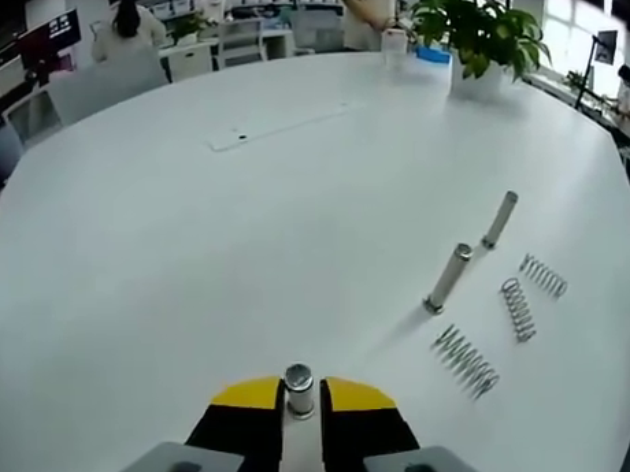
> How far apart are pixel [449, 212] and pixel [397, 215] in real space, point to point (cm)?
6.0 cm
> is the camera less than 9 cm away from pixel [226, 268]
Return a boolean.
false
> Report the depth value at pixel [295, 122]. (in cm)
43.2 cm
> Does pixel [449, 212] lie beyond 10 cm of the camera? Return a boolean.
true
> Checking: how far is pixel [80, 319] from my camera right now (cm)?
17.5 cm
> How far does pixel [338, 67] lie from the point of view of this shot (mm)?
795 mm
